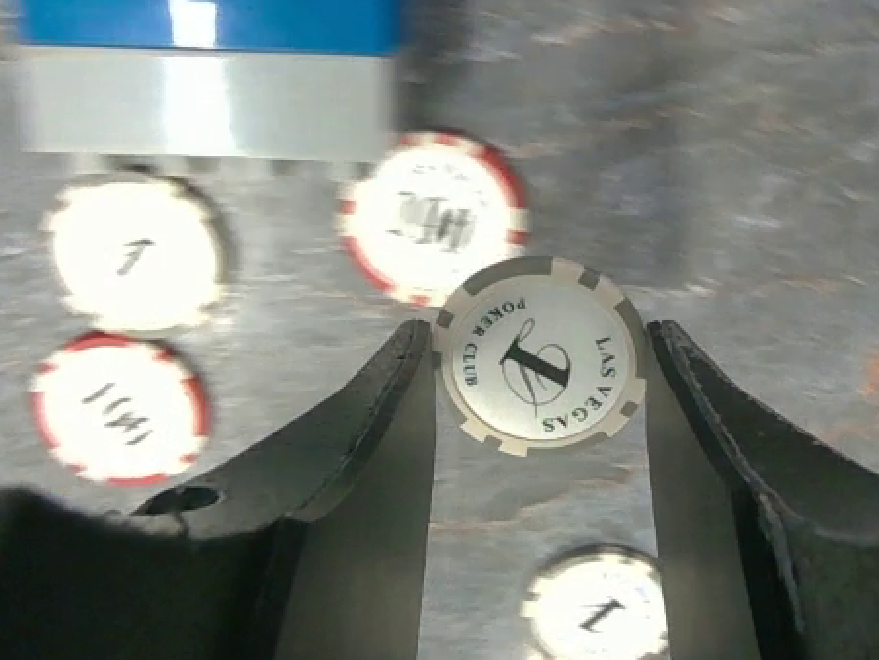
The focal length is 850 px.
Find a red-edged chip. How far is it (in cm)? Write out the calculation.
Position in the image: (432, 217)
Endpoints: (356, 261), (508, 165)
Span in the image = √((508 − 356)² + (261 − 165)²) = 180 px
Actual span ≈ 4.0 cm
Distance from the camera = focal length × actual span ÷ span in the image = 850 × 4.0 ÷ 180 = 18.9 cm
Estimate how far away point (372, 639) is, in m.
0.082
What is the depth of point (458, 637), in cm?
22.4
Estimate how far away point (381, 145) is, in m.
0.151
